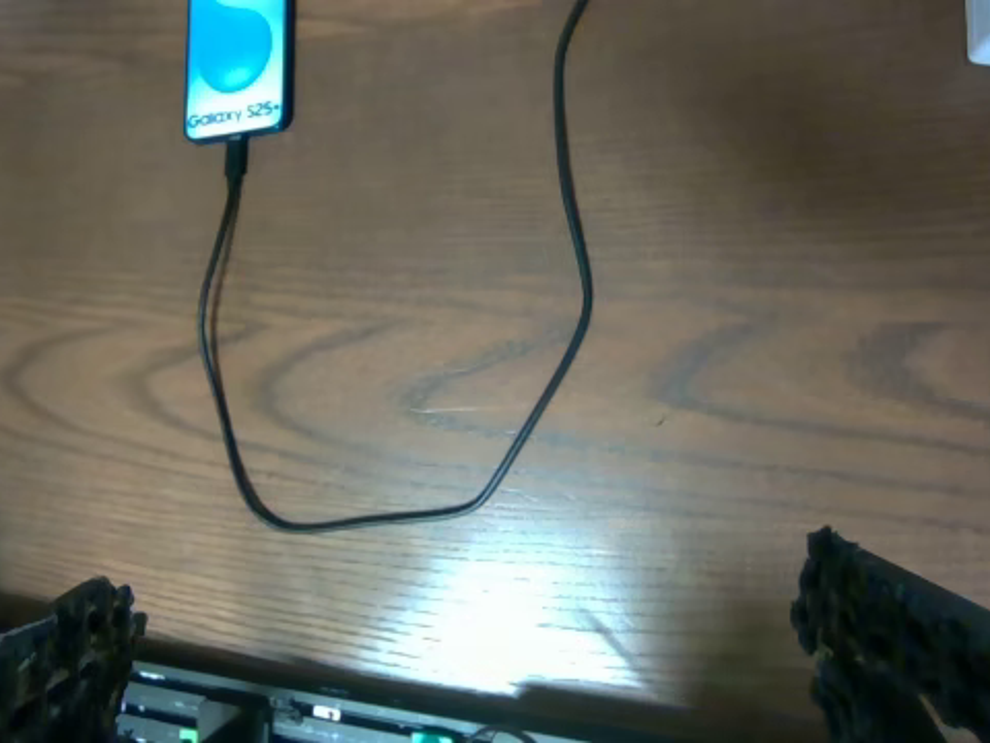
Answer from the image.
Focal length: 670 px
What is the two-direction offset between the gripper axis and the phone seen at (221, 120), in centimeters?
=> Move 13.7 centimeters left and 3.9 centimeters up.
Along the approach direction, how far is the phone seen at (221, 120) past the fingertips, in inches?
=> About 14.6 inches along the axis.
